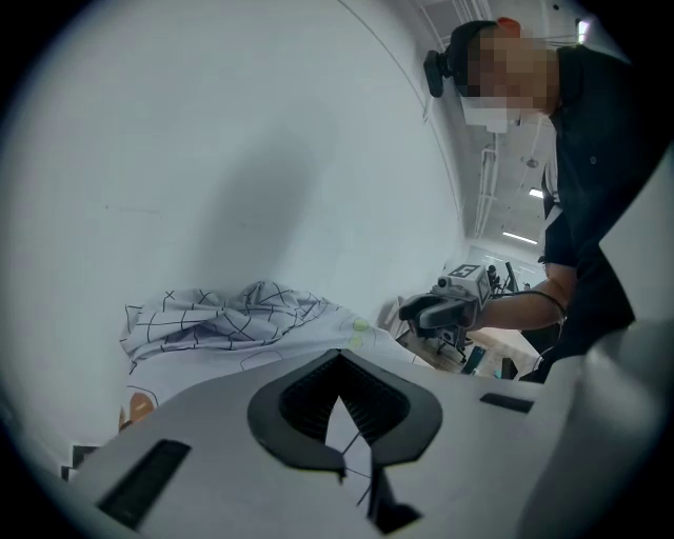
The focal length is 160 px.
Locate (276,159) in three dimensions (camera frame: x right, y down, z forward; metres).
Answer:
(-0.167, -0.310, 0.368)

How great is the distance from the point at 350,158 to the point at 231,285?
0.604 m

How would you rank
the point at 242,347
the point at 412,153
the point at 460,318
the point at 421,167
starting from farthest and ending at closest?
1. the point at 421,167
2. the point at 412,153
3. the point at 242,347
4. the point at 460,318

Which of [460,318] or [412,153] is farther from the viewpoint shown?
[412,153]

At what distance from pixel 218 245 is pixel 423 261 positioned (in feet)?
5.829

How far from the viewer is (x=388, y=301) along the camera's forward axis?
1204mm

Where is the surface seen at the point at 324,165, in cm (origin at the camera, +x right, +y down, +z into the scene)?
(-4.1, -35.7, 47.5)

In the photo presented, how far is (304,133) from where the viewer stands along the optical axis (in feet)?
1.270

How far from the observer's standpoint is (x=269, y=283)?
44.3cm

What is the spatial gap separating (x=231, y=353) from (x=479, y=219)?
5534mm

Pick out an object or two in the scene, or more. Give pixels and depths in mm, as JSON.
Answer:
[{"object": "cloth", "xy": [248, 320], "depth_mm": 304}]

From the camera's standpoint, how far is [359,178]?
59.8 centimetres

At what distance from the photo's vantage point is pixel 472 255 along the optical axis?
5108mm

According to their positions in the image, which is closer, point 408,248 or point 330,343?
point 330,343

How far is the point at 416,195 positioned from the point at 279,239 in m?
1.041

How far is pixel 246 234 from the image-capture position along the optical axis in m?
0.386

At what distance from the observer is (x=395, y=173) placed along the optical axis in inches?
29.92

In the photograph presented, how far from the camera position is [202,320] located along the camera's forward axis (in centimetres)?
24.4
